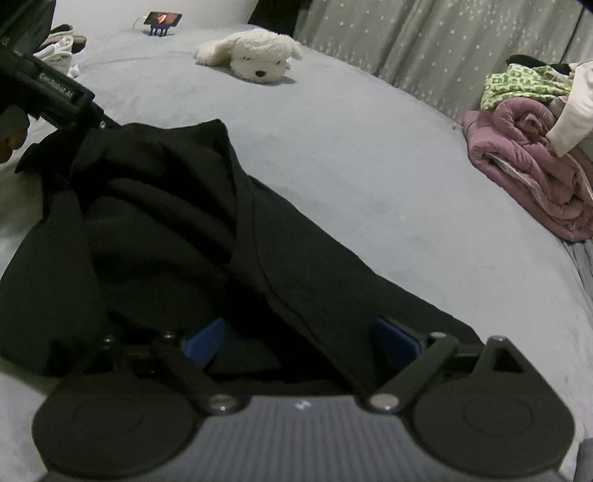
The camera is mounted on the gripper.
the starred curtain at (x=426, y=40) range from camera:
152.0 cm.
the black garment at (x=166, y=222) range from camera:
14.2 cm.
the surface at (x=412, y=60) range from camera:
167.9 cm.
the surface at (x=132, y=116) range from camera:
27.5 cm.
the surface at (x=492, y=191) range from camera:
53.7 cm.
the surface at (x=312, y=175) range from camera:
29.7 cm.
